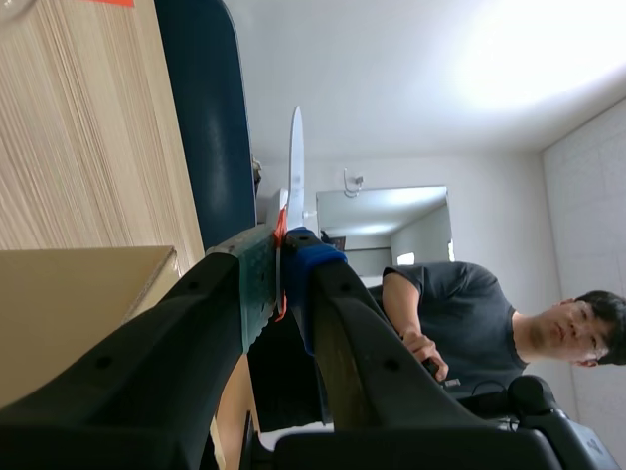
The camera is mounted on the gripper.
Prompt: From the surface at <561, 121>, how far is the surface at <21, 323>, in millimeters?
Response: Looks like 2673 millimeters.

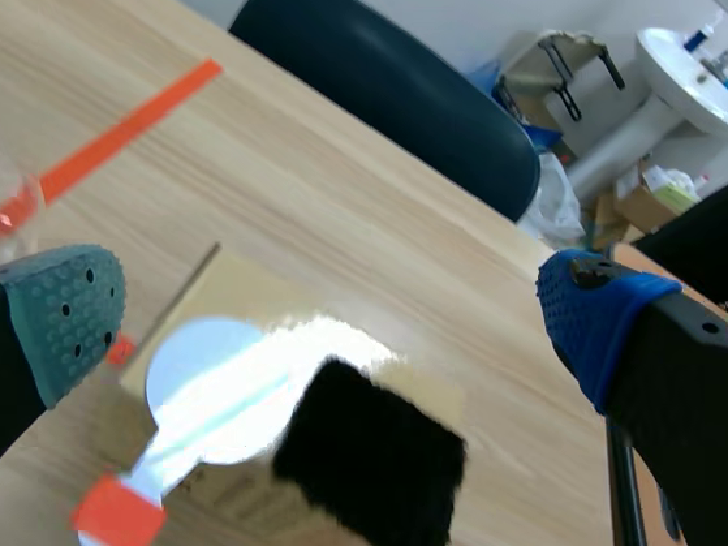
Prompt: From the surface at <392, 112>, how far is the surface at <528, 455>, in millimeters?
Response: Looks like 421 millimeters.

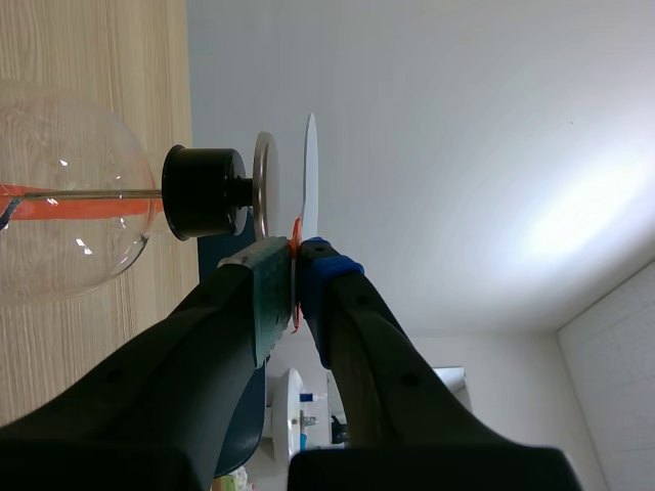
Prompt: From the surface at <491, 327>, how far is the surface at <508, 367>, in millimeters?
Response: Looks like 287 millimeters.

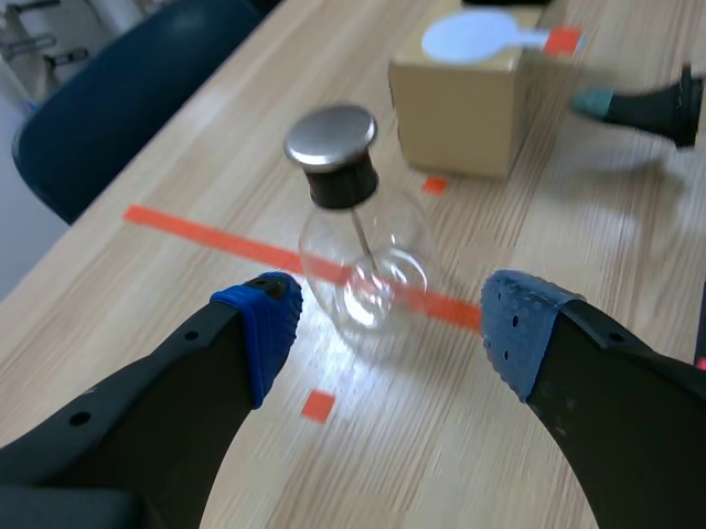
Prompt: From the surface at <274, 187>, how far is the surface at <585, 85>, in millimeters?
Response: Looks like 321 millimeters.

